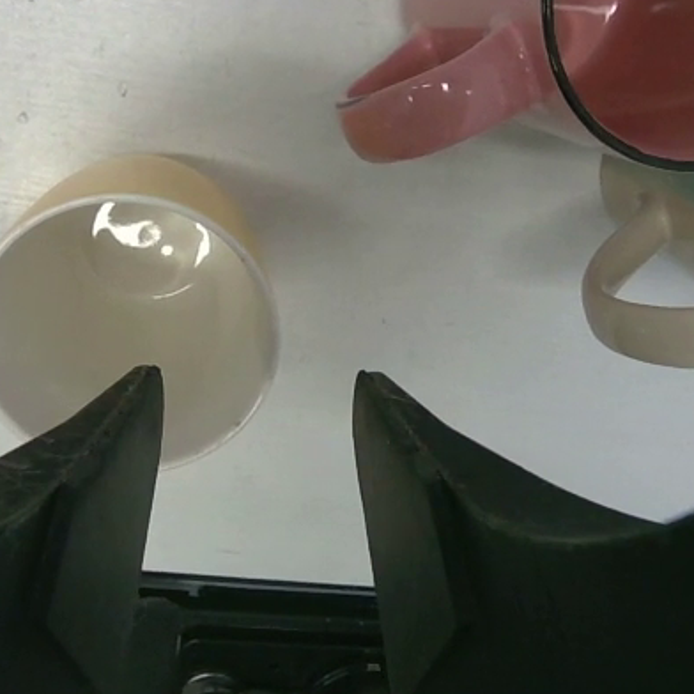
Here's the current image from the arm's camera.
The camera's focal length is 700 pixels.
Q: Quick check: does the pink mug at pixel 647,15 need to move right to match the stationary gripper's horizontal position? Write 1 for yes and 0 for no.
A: 0
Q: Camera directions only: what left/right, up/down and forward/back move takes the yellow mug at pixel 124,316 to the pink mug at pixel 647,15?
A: Right 7.2 in, up 4.1 in, back 1.3 in
